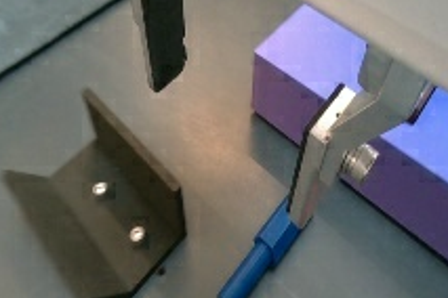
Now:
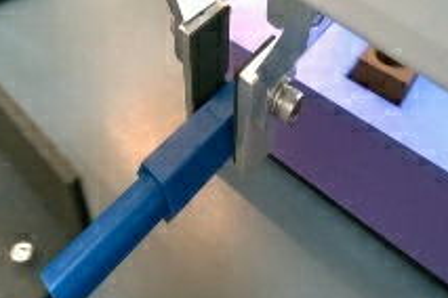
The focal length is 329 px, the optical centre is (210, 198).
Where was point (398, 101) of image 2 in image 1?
[412, 120]
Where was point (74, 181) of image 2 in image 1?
[178, 189]
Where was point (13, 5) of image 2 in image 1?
[95, 25]
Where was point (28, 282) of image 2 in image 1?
[142, 255]
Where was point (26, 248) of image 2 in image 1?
[139, 231]
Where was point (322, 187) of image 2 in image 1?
[352, 183]
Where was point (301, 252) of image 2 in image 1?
[334, 234]
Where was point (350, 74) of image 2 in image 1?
hidden
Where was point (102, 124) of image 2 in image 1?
[177, 132]
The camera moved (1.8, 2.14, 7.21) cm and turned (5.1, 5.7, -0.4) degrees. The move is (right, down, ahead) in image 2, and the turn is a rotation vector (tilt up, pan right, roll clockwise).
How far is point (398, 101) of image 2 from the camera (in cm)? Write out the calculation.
Same point in image 1: (412, 120)
Lens distortion: small, but non-square pixels can throw off triangulation
Depth by eye ≈ 18.6 cm
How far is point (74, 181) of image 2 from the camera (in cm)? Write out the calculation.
Same point in image 1: (178, 189)
Lens distortion: small
Corrected for the turn = (178, 189) rotated by (-5.1, -5.7, 0.4) degrees = (144, 218)
Parallax in x = 144 - 74 = 70 px
Pixels from centre = 144 - 210 = -66 px
Depth = (focal length · move right - pixels from centre · move ahead) / parallax = (329 · 1.8 - (-66) · 7.21) / 70 = (592.2 - (-475.86)) / 70 = 1068.06 / 70 = 15.3 cm
